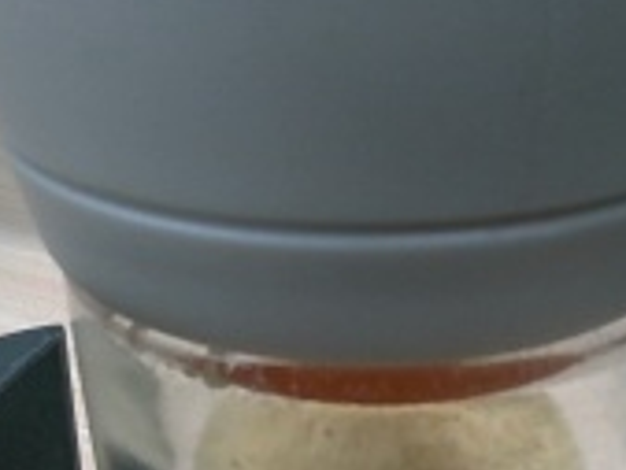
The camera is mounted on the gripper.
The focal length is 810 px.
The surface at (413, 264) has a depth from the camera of 2 in.
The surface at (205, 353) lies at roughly 3 in from the camera.
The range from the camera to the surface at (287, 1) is 2 in.
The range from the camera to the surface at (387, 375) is 3 in.
